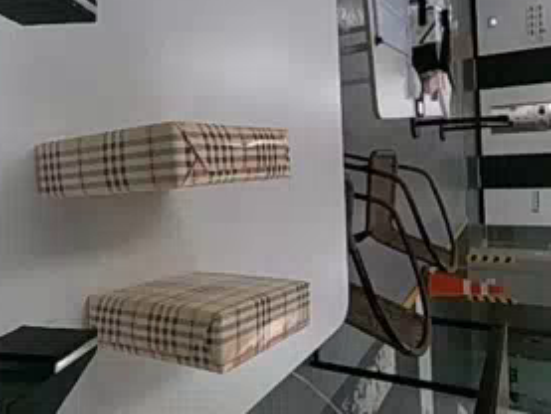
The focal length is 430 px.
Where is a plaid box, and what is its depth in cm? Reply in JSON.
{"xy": [164, 162], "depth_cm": 19.2}
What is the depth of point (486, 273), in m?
7.402
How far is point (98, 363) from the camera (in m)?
0.268
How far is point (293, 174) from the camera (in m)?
0.493
